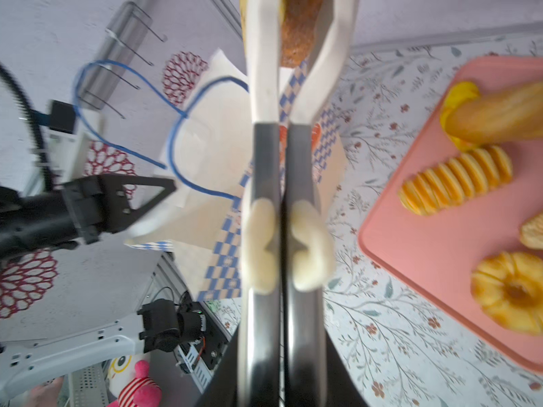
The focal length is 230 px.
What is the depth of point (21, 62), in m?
0.460
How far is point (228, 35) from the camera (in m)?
0.741
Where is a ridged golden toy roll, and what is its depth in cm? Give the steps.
Location: (461, 178)
Opposite edges: (447, 161), (464, 201)
Size in pixels = √((464 - 447)² + (201 - 161)²) = 43 px
Real size ≈ 6.0 cm
Distance = focal length × real size / size in pixels = 230 × 6.0 / 43 = 32.1 cm
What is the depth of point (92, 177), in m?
0.250
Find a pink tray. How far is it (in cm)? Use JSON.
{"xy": [430, 250], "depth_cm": 35.0}
